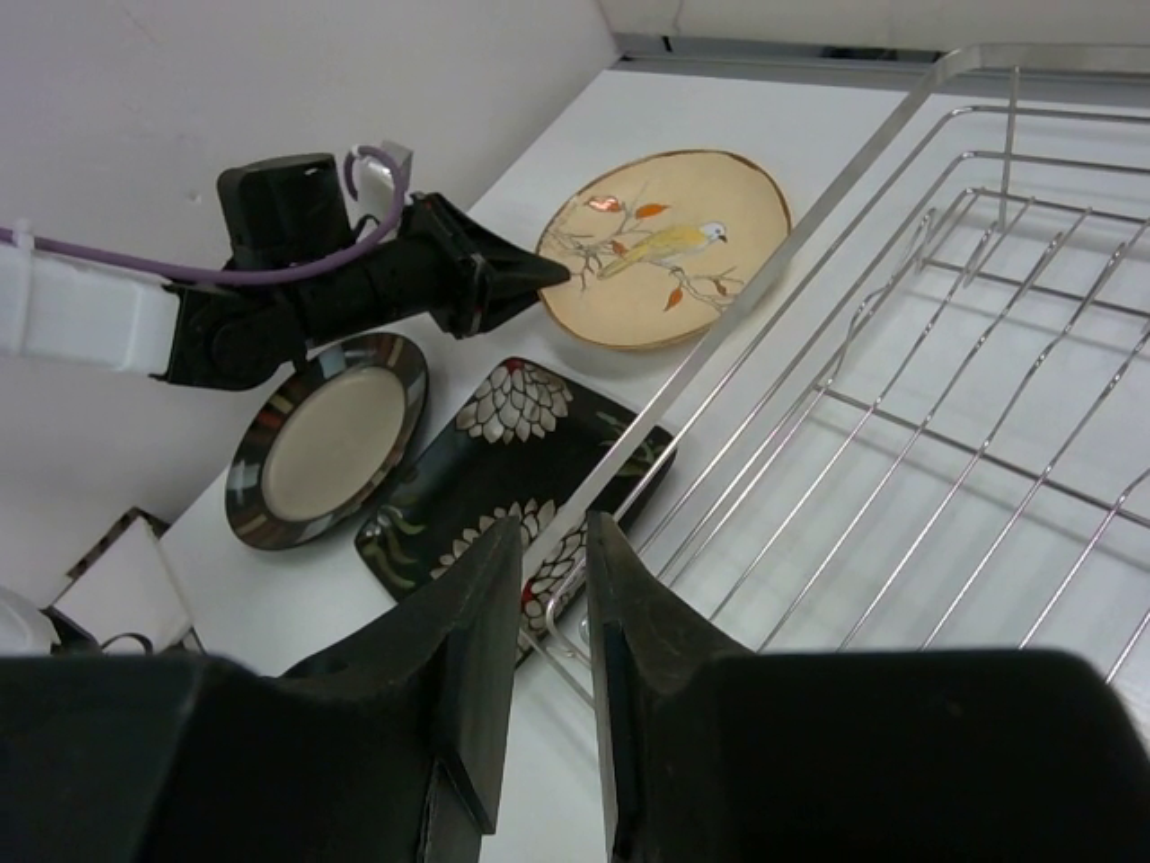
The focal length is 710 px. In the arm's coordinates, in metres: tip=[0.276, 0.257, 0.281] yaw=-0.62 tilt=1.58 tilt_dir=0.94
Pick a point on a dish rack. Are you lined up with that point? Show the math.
Dish rack: pixel (911, 471)
Going straight down, the gripper lands at: (807, 804)
Error right in the image ≈ 0.092 m
Error up in the image ≈ 0.154 m
Image right, in the arm's axes = (cos(yaw), sin(yaw)) = (cos(-0.62), sin(-0.62)) = (0.814, -0.581)
Image up, in the arm's axes = (-sin(yaw), cos(yaw)) = (0.581, 0.814)
Move = error right · image right + error up · image up = 0.092 · (0.814, -0.581) + 0.154 · (0.581, 0.814) = (0.164, 0.072) m
Goal = tip + move = (0.276, 0.257) + (0.164, 0.072) = (0.440, 0.329) m
Distance to move = √(0.164² + 0.072²) = 0.179 m
Lined up (within 0.02 m)? 0.179 ≥ 0.02, so no
